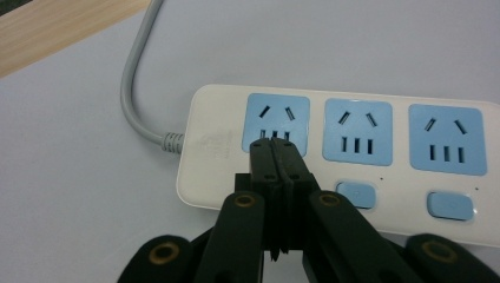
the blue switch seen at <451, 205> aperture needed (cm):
1
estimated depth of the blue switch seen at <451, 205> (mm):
116
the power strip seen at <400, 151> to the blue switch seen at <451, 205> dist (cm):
3
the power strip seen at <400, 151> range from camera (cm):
13
